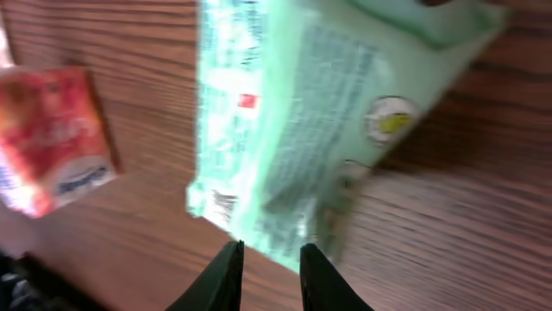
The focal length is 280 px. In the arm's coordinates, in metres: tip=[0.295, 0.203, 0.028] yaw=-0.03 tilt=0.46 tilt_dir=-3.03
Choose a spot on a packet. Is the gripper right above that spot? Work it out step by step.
Packet: at (329, 72)
Going straight down, the gripper lands at: (308, 202)
Gap right in the image ≈ 0.004 m
Gap up in the image ≈ 0.055 m
Image right, in the arm's axes = (cos(yaw), sin(yaw)) = (cos(-0.03), sin(-0.03)) = (1.000, -0.030)
Image up, in the arm's axes = (-sin(yaw), cos(yaw)) = (0.030, 1.000)
Move = gap right · image right + gap up · image up = 0.004 · (1.000, -0.030) + 0.055 · (0.030, 1.000) = (0.006, 0.055) m
Target = tip + move = (0.295, 0.203) + (0.006, 0.055) = (0.301, 0.258) m
Length of the move = √(0.006² + 0.055²) = 0.055 m
Lined up (within 0.02 m)? 0.055 ≥ 0.02, so no
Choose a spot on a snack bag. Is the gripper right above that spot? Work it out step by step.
Snack bag: at (56, 156)
Going straight down, the gripper lands at: (308, 202)
Gap right in the image ≈ -0.135 m
Gap up in the image ≈ 0.003 m
Image right, in the arm's axes = (cos(yaw), sin(yaw)) = (cos(-0.03), sin(-0.03)) = (1.000, -0.030)
Image up, in the arm's axes = (-sin(yaw), cos(yaw)) = (0.030, 1.000)
Move = gap right · image right + gap up · image up = -0.135 · (1.000, -0.030) + 0.003 · (0.030, 1.000) = (-0.135, 0.007) m
Target = tip + move = (0.295, 0.203) + (-0.135, 0.007) = (0.160, 0.210) m
Length of the move = √((-0.135)² + 0.007²) = 0.135 m
Lined up (within 0.02 m)? 0.135 ≥ 0.02, so no
